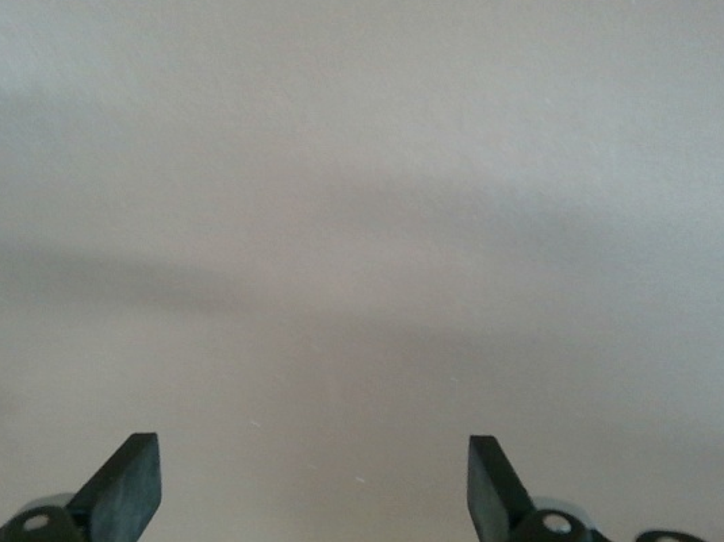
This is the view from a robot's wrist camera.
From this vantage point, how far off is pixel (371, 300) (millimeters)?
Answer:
334 mm
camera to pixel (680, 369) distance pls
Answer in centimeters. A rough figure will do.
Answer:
39 cm
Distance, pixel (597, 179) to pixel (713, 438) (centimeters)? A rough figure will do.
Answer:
24 cm
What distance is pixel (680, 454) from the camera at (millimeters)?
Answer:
410 mm
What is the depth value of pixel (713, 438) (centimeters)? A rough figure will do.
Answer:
41 cm
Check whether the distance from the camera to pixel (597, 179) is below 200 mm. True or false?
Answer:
False
